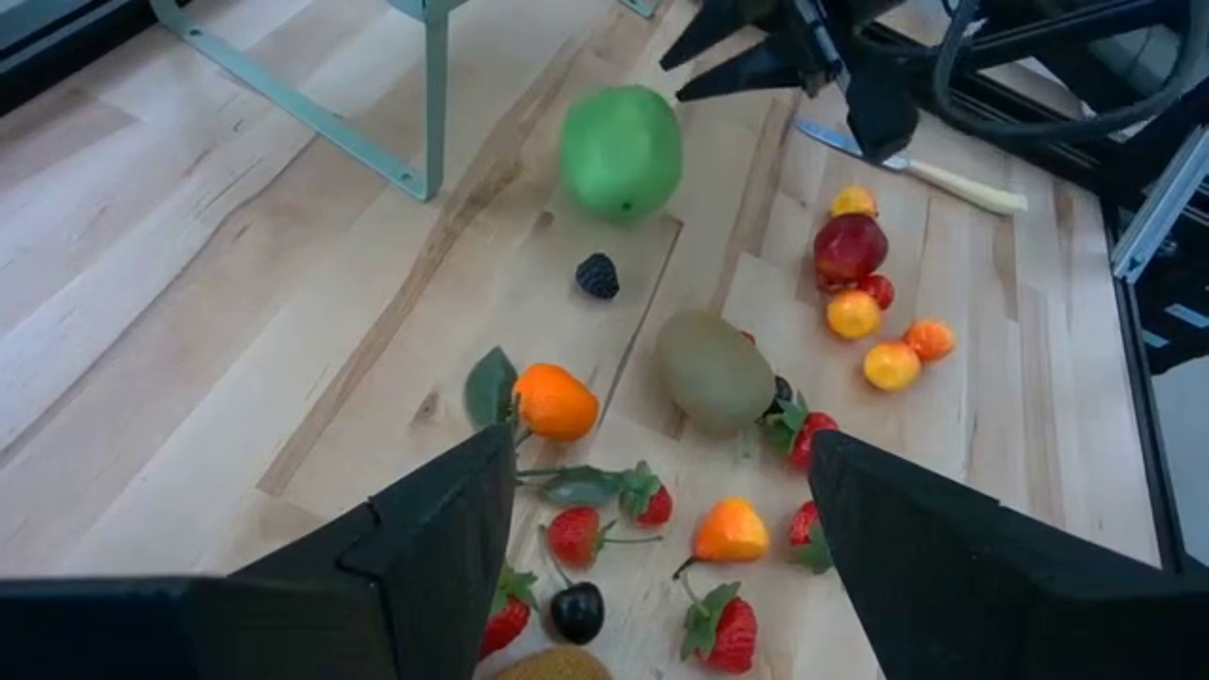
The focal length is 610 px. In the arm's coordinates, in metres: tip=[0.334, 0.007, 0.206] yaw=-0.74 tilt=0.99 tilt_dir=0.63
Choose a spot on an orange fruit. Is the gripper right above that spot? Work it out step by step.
Orange fruit: at (560, 405)
Where the gripper would land: (510, 632)
Error right in the image: about 0.011 m
Error up in the image: about 0.095 m
Image right, in the arm's axes = (cos(yaw), sin(yaw)) = (cos(-0.74), sin(-0.74)) = (0.738, -0.674)
Image up, in the arm's axes = (-sin(yaw), cos(yaw)) = (0.674, 0.738)
Move = error right * image right + error up * image up = 0.011 * (0.738, -0.674) + 0.095 * (0.674, 0.738) = (0.072, 0.063) m
Target = tip + move = (0.334, 0.007) + (0.072, 0.063) = (0.406, 0.070) m
Distance to move = sqrt(0.072^2 + 0.063^2) = 0.096 m
Lined up (within 0.02 m)? 0.096 >= 0.02, so no
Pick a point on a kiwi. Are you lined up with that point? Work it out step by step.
Kiwi: at (720, 378)
Where the gripper would land: (510, 632)
Error right in the image: about 0.094 m
Error up in the image: about 0.121 m
Image right, in the arm's axes = (cos(yaw), sin(yaw)) = (cos(-0.74), sin(-0.74)) = (0.738, -0.674)
Image up, in the arm's axes = (-sin(yaw), cos(yaw)) = (0.674, 0.738)
Move = error right * image right + error up * image up = 0.094 * (0.738, -0.674) + 0.121 * (0.674, 0.738) = (0.151, 0.026) m
Target = tip + move = (0.334, 0.007) + (0.151, 0.026) = (0.485, 0.033) m
Distance to move = sqrt(0.151^2 + 0.026^2) = 0.153 m
Lined up (within 0.02 m)? 0.153 >= 0.02, so no
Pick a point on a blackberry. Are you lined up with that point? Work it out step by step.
Blackberry: at (594, 272)
Where the gripper would land: (510, 632)
Error right in the image: about 0.029 m
Error up in the image: about 0.193 m
Image right, in the arm's axes = (cos(yaw), sin(yaw)) = (cos(-0.74), sin(-0.74)) = (0.738, -0.674)
Image up, in the arm's axes = (-sin(yaw), cos(yaw)) = (0.674, 0.738)
Move = error right * image right + error up * image up = 0.029 * (0.738, -0.674) + 0.193 * (0.674, 0.738) = (0.151, 0.123) m
Target = tip + move = (0.334, 0.007) + (0.151, 0.123) = (0.485, 0.130) m
Distance to move = sqrt(0.151^2 + 0.123^2) = 0.195 m
Lined up (within 0.02 m)? 0.195 >= 0.02, so no
